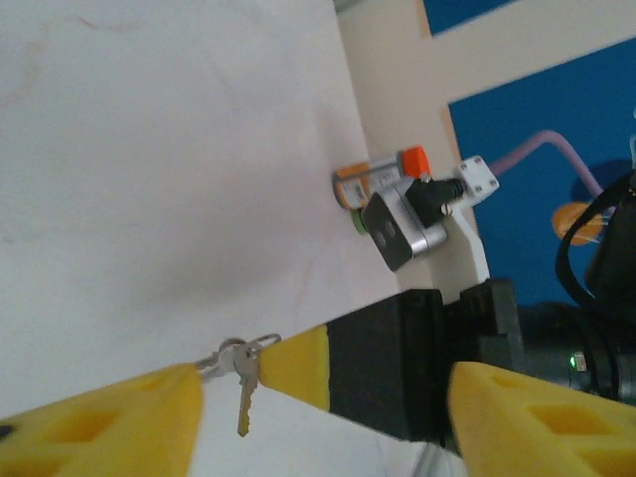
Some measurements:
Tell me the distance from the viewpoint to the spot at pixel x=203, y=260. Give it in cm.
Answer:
27.1 centimeters
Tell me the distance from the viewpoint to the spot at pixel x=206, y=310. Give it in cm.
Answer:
26.4 centimeters
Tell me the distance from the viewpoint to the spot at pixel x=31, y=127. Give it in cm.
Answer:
19.0 centimeters
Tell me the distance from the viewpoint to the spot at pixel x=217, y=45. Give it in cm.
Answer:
33.6 centimeters
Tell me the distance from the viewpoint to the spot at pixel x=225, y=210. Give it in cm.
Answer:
30.2 centimeters
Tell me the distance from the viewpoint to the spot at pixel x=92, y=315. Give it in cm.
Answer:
19.8 centimeters
